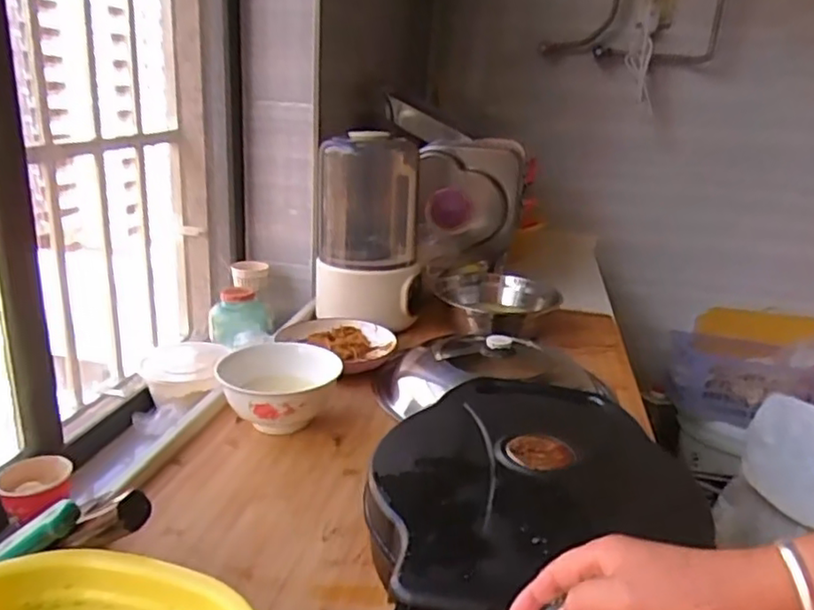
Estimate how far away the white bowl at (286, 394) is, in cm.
81.0
